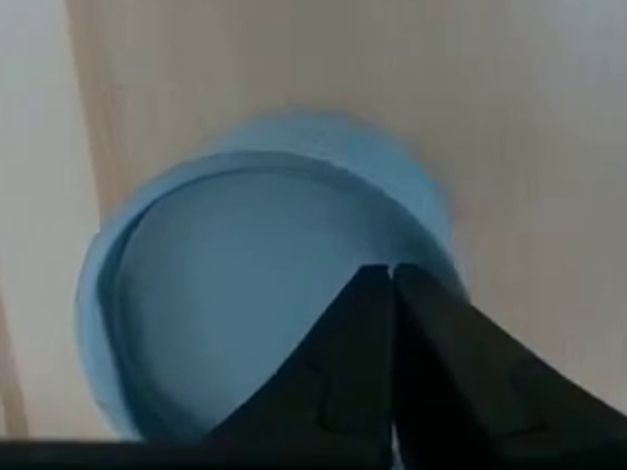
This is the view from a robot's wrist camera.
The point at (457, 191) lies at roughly 17.5 cm from the camera.
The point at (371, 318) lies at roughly 8.6 cm from the camera.
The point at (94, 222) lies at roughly 20.0 cm from the camera.
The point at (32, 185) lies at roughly 19.9 cm from the camera.
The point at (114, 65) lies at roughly 18.3 cm from the camera.
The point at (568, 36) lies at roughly 15.9 cm from the camera.
